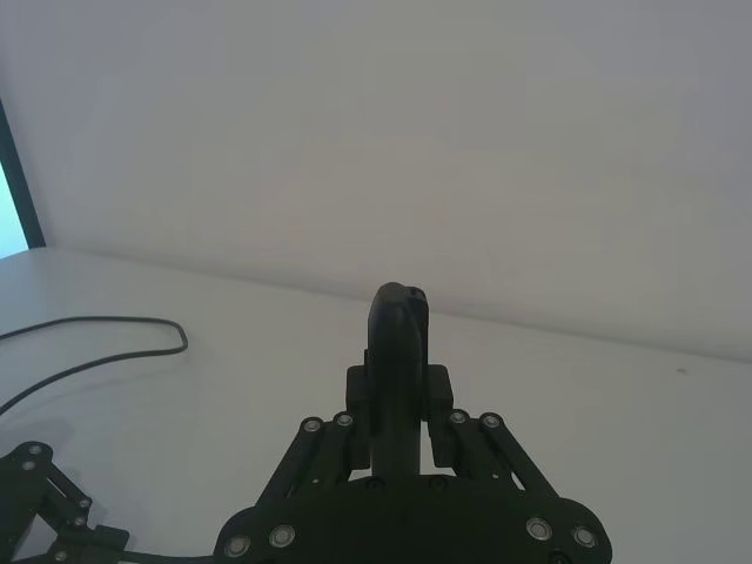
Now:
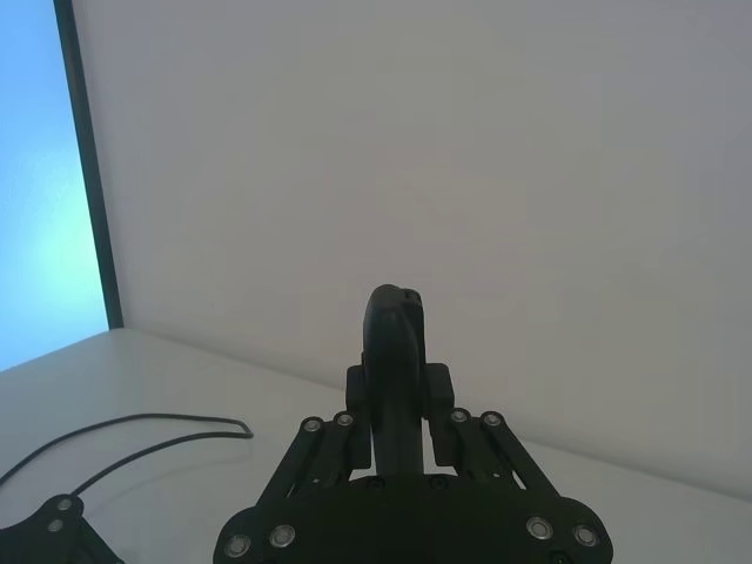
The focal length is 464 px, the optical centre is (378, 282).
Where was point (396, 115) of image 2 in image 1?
out of view
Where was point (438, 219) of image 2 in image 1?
[373, 91]
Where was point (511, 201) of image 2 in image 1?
[447, 65]
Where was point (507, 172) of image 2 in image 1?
[441, 32]
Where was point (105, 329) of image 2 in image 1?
[23, 249]
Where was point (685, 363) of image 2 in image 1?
[620, 225]
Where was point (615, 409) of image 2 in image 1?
[555, 279]
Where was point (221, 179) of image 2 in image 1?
[133, 64]
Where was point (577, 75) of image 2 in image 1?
out of view
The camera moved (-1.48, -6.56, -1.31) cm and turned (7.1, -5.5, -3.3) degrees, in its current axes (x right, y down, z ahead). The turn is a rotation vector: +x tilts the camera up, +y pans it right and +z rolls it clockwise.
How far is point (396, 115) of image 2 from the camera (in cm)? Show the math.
Match in image 1: out of view, so can't triangulate
Depth by eye ≈ 49.2 cm
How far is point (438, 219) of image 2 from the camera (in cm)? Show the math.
Match in image 1: (373, 91)
Lens distortion: small
Without the rotation = (373, 91) rotated by (-7.1, 5.5, 3.3) degrees = (426, 156)
Parallax in y = 156 - 219 = -63 px
Pixels from centre = 156 - 282 = -126 px
Depth = (focal length * move down - pixels from centre * move ahead) / parallax = (464 * (-6.56) - (-126) * (-1.31)) / (-63) = (-3043.84 - 165.06) / (-63) = -3208.9 / (-63) = 50.9 cm
